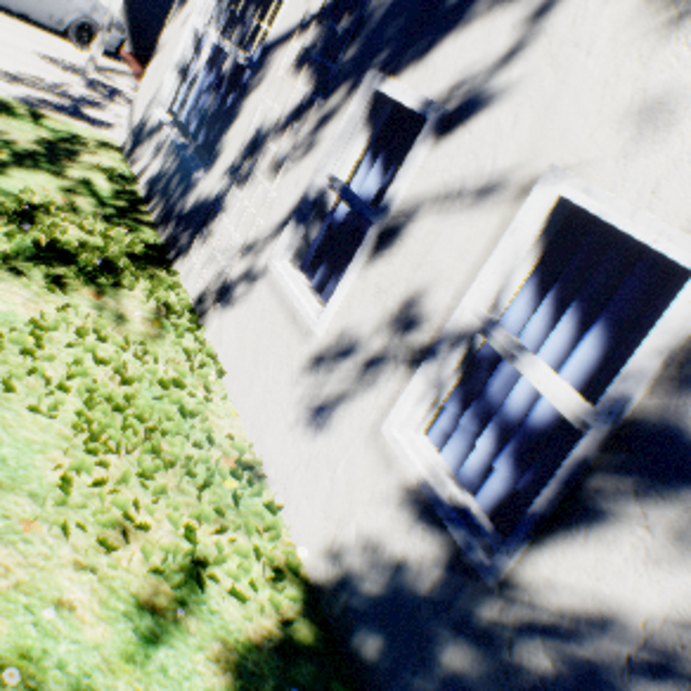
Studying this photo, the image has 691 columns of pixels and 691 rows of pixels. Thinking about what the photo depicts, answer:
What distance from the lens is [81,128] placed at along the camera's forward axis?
33.3 feet

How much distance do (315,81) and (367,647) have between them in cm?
407

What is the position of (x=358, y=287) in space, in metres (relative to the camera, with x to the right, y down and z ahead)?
(0.05, -0.37, 4.74)

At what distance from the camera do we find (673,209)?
3.17 meters

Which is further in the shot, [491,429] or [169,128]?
[169,128]

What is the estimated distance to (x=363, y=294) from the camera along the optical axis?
4681mm

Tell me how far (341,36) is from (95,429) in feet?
11.5

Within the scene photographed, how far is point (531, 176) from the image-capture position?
3810 millimetres

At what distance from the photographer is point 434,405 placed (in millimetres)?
4214

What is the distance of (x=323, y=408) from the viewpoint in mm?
4733

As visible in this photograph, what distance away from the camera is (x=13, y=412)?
4.19 m

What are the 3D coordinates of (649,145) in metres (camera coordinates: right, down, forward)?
(1.23, -0.85, 3.32)

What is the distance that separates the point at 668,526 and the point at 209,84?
740 centimetres

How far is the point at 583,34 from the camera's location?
3754mm

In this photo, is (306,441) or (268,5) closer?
(306,441)

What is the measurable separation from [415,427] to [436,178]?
55.3 inches

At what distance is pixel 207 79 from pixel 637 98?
6505 millimetres

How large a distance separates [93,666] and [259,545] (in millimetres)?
1407

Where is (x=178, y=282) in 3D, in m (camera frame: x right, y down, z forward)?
(-1.60, -0.61, 6.99)

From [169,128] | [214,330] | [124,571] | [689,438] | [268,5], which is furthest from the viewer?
[169,128]

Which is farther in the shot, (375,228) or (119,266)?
(119,266)

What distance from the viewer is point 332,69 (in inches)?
222

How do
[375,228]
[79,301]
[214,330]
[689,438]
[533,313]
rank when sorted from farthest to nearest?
[214,330]
[79,301]
[375,228]
[533,313]
[689,438]
